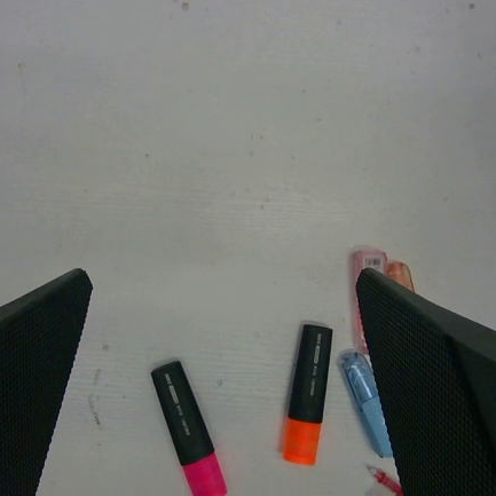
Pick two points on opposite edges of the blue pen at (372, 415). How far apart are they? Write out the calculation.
Actual size ≈ 8.5 cm
Edges: (351, 352), (386, 456)
Size in pixels = sqrt((386 - 351)^2 + (456 - 352)^2) = 110 px
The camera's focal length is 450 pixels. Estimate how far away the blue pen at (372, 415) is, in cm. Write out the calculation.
Depth = focal length * actual size / size in pixels = 450 * 8.5 / 110 = 34.8 cm
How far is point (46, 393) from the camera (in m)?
0.115
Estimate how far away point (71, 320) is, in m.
0.133
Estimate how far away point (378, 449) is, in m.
0.350
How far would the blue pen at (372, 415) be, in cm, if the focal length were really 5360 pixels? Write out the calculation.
Depth = focal length * actual size / size in pixels = 5360 * 8.5 / 110 = 414.2 cm
